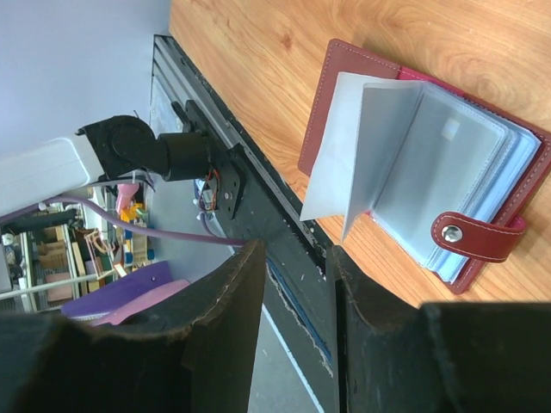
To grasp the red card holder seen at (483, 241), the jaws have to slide right.
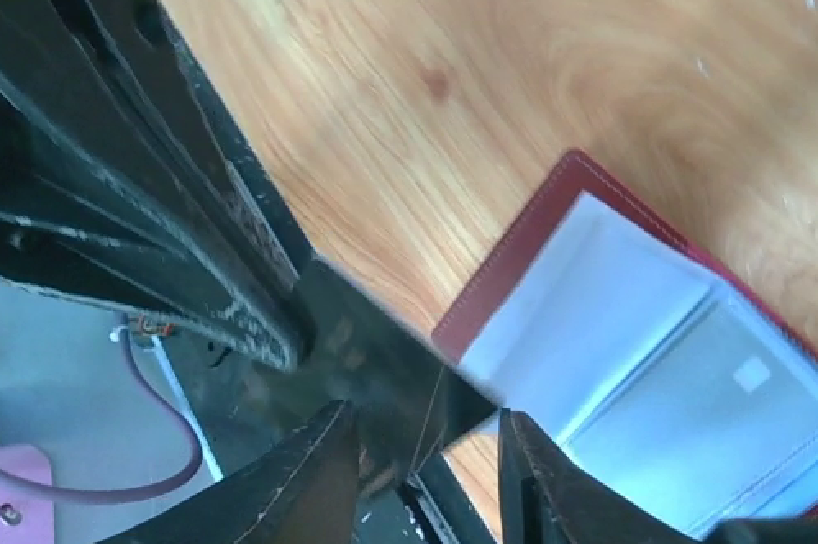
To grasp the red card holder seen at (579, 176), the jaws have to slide right.
